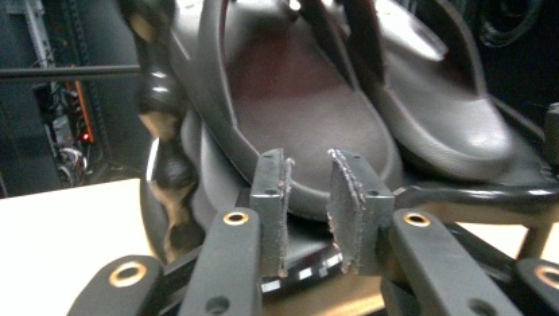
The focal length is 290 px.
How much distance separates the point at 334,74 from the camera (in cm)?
19.9

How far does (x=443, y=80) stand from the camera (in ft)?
0.708

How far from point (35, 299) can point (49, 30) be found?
5.800ft

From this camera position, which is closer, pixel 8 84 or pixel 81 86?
pixel 8 84

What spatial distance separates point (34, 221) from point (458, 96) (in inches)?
18.03

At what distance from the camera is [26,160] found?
1201 mm

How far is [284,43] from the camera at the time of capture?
0.218m

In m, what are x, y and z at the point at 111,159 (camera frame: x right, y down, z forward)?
(-1.040, 0.009, 1.799)

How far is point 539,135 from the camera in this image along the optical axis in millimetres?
214

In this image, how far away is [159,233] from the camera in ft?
0.394

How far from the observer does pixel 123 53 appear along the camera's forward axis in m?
1.492

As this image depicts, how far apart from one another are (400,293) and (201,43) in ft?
0.566

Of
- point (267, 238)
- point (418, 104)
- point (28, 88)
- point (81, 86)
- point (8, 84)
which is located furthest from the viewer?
point (81, 86)

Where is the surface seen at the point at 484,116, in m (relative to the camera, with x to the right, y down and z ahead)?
(0.135, -0.028, 0.192)

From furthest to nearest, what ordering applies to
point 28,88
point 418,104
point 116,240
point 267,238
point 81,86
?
point 81,86 → point 28,88 → point 116,240 → point 418,104 → point 267,238

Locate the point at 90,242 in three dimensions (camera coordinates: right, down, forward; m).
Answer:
(-0.199, 0.090, 0.307)

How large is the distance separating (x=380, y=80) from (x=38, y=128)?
1466 millimetres

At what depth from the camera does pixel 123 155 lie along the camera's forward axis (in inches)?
69.90

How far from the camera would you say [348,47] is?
203mm

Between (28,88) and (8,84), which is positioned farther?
(28,88)

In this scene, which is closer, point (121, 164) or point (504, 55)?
point (504, 55)

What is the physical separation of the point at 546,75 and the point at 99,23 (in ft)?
6.606

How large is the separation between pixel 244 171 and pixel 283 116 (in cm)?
4.3
